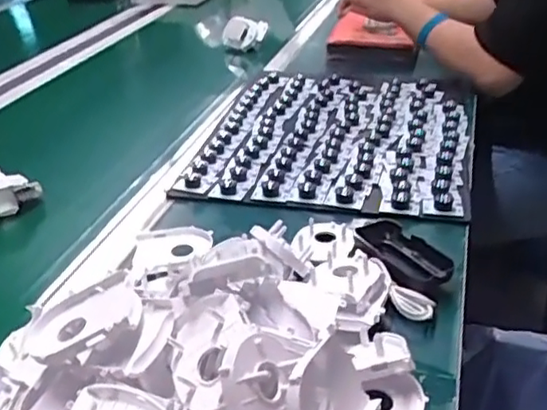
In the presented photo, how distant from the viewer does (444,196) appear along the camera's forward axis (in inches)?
28.64

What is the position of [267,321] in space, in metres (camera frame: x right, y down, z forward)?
(-0.004, 0.086, 0.468)

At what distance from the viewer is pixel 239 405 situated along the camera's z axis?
387mm

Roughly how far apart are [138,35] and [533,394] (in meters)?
1.23

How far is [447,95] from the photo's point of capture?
0.98 meters

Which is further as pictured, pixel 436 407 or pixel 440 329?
pixel 440 329

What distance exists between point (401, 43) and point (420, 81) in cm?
13.8

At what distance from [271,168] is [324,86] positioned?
10.96 inches

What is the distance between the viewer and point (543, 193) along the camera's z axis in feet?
3.63

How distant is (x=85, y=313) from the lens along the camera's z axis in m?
0.47

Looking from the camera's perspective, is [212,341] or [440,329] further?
[440,329]

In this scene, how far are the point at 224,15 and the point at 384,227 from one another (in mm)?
1233

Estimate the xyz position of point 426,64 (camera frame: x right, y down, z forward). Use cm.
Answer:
(24.2, -22.3, 102.2)

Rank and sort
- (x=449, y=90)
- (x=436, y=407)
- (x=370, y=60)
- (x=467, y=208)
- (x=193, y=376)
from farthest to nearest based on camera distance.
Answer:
1. (x=370, y=60)
2. (x=449, y=90)
3. (x=467, y=208)
4. (x=436, y=407)
5. (x=193, y=376)

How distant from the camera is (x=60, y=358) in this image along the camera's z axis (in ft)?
1.40

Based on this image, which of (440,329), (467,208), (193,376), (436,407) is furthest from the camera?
(467,208)

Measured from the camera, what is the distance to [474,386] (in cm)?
76.3

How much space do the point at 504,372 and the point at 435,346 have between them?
0.861 feet

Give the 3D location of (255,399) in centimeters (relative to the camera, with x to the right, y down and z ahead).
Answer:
(-1.1, 12.1, 39.3)

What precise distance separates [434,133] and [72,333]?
598mm

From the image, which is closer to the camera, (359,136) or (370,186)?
(370,186)

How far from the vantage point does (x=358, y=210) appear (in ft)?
2.42

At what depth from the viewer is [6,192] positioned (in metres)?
0.74
